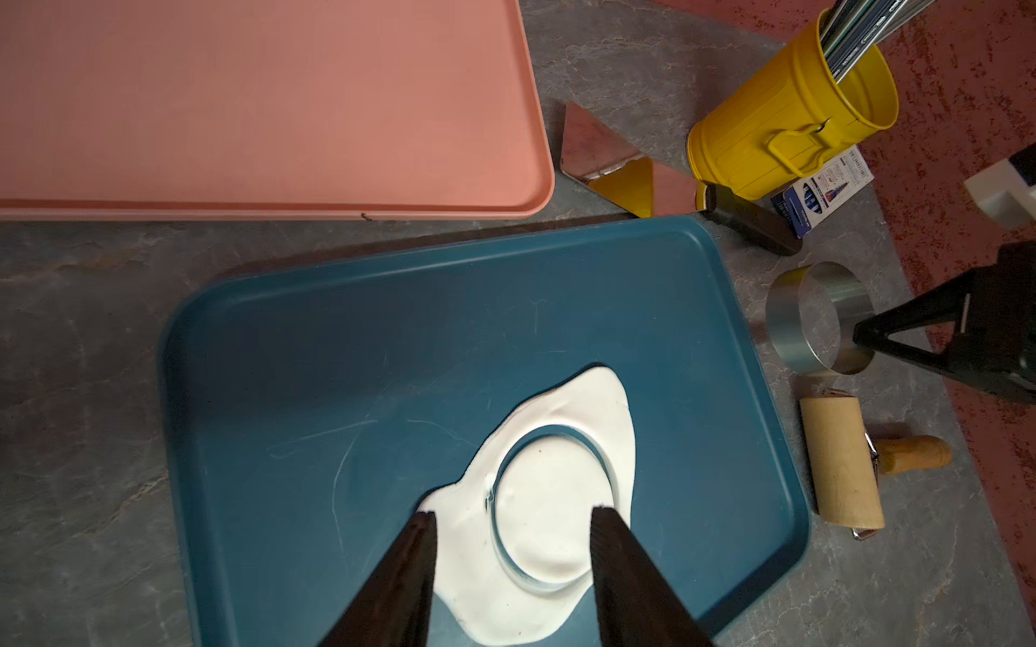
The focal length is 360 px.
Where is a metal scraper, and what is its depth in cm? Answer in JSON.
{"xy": [653, 190], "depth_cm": 32.1}
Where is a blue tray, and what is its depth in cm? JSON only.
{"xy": [343, 376], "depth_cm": 19.5}
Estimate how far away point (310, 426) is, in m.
0.18
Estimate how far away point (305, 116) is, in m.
0.22
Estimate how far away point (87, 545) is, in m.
0.15
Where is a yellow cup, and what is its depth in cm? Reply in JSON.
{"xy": [793, 117], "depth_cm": 27.6}
